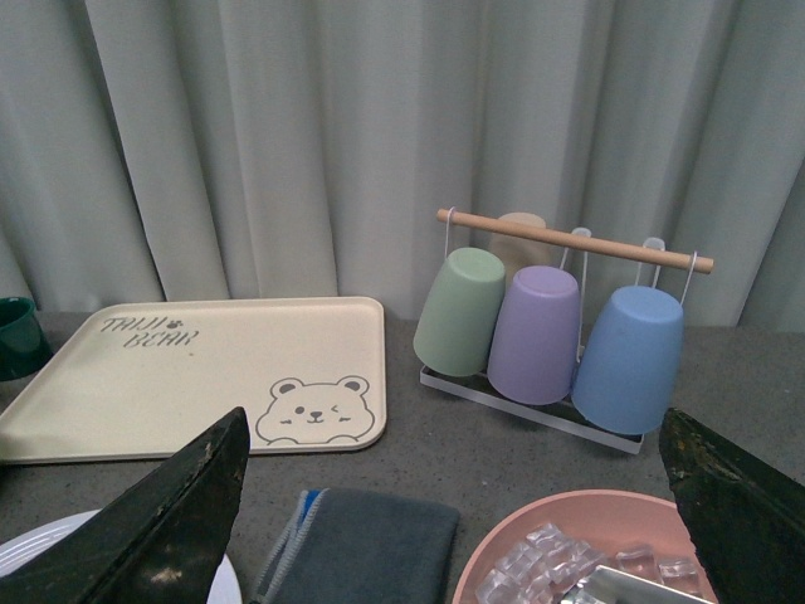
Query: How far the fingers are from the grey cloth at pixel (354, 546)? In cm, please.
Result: 31 centimetres
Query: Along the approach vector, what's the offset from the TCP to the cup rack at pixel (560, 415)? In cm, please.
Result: 29 centimetres
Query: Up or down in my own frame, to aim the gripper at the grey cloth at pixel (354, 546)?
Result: down
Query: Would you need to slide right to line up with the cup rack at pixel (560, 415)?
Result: yes
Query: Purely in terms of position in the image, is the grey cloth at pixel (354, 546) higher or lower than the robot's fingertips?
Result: lower
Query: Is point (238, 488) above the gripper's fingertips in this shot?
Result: no
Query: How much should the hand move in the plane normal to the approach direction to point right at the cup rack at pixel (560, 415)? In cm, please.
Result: 14 centimetres to the right, then 27 centimetres down
